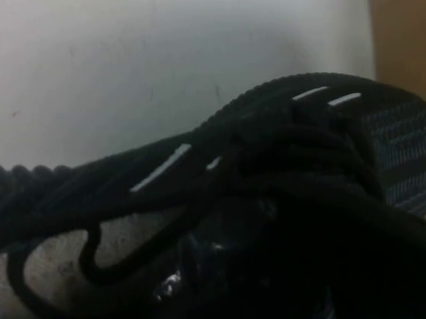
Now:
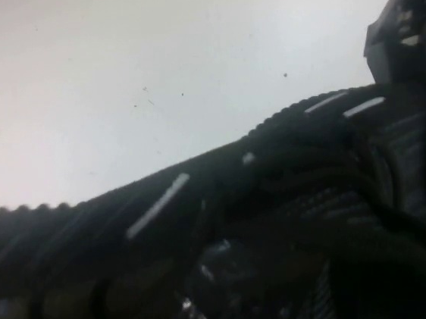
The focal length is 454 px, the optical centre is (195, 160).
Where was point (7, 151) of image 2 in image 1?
out of view
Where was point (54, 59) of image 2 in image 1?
out of view
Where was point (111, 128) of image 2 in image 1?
out of view
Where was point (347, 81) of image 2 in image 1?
out of view
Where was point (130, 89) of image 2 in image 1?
out of view
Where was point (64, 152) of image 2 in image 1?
out of view
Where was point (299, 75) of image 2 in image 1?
out of view
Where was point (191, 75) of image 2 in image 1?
out of view
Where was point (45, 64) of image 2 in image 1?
out of view
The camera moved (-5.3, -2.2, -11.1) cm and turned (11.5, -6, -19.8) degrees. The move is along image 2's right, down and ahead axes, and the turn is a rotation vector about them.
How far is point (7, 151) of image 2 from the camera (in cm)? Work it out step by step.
Same point in image 1: out of view, so can't triangulate
Depth ≈ 33.7 cm
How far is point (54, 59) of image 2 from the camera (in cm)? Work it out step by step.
Same point in image 1: out of view, so can't triangulate
Depth ≈ 35.9 cm
